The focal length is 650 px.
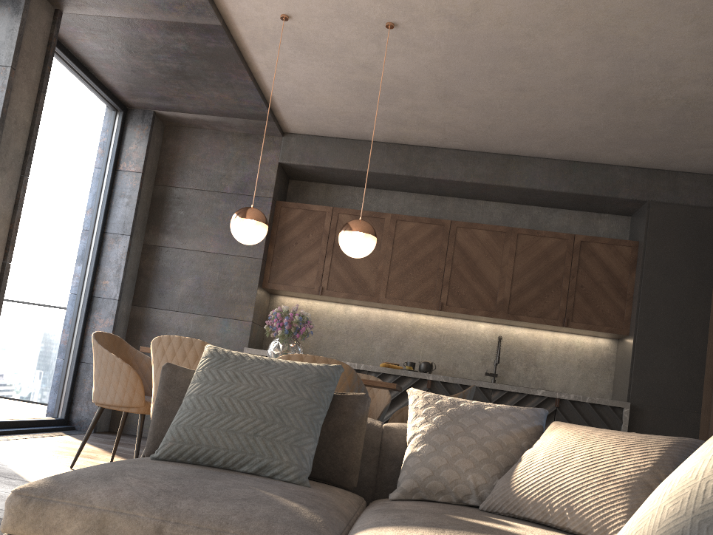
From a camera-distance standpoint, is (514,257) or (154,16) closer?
(154,16)

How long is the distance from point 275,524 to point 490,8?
3.45 metres

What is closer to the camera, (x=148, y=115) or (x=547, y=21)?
(x=547, y=21)

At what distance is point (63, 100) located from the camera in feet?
17.5

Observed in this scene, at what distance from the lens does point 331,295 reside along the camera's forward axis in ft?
20.2

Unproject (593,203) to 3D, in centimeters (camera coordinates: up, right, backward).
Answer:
(59, 221, -616)

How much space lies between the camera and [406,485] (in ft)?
6.67

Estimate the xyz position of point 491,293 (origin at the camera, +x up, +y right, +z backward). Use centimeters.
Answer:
(-24, 124, -600)

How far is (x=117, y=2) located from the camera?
4.51 m

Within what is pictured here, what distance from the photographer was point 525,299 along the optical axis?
596 centimetres

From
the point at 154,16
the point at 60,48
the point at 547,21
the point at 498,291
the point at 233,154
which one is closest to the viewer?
the point at 547,21

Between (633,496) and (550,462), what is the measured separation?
0.27 m

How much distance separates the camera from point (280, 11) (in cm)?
441

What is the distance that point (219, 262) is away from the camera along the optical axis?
620 cm

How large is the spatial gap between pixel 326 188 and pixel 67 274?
260cm

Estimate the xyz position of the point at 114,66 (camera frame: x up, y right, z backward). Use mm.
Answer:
(1621, -1962, -5447)

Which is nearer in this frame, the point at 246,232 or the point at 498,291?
the point at 246,232

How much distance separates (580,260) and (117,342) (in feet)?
13.2

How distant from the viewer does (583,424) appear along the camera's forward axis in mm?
5462

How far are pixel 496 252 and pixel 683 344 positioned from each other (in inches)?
70.0

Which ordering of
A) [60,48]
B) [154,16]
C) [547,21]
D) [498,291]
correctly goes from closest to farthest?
[547,21], [154,16], [60,48], [498,291]

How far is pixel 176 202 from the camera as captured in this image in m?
6.38

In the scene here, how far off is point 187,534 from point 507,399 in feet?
14.6
